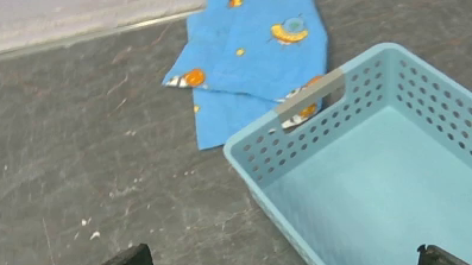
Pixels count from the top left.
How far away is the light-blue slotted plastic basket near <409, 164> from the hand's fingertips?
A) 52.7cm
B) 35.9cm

B

